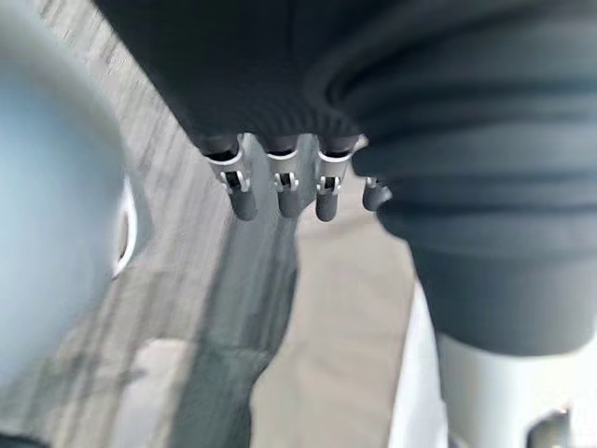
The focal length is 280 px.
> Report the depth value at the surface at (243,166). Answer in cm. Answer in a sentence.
The range from the camera to the surface at (243,166) is 13.4 cm.
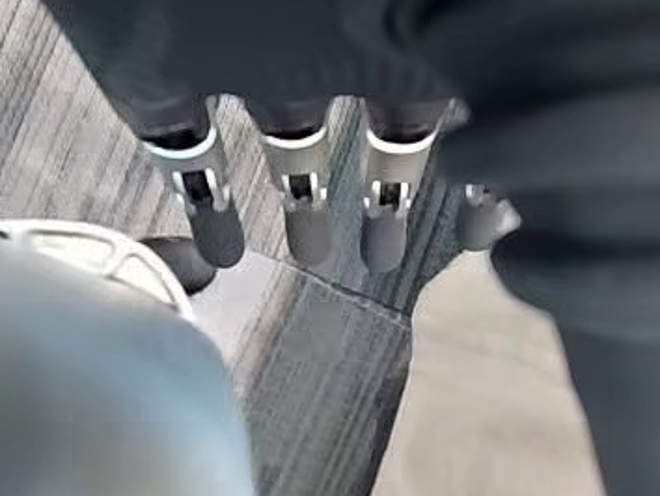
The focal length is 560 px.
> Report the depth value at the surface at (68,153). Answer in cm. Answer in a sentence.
The range from the camera to the surface at (68,153) is 53.0 cm.
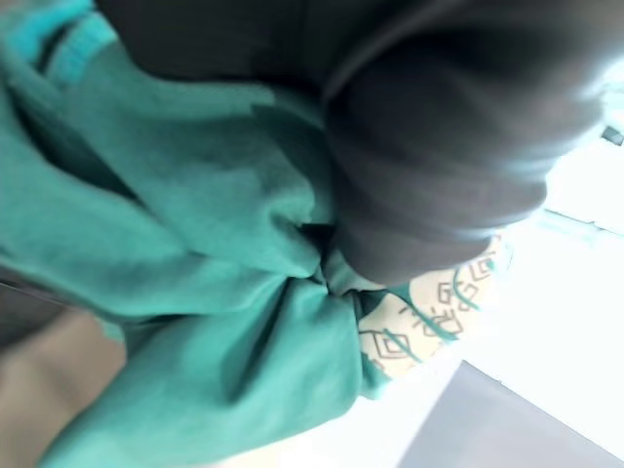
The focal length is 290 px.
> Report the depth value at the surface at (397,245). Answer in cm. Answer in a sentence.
The range from the camera to the surface at (397,245) is 9.2 cm.
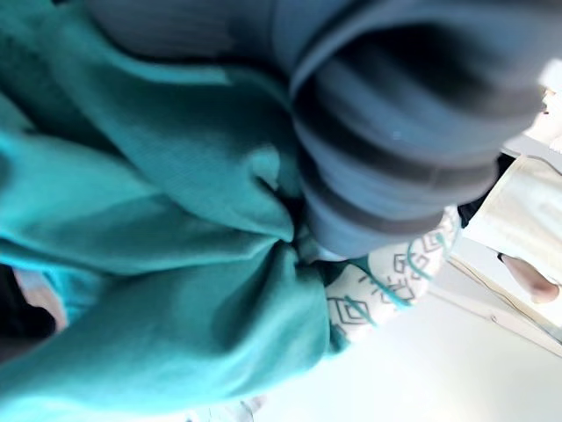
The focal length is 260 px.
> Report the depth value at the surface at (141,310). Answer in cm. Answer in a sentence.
The range from the camera to the surface at (141,310) is 8.7 cm.
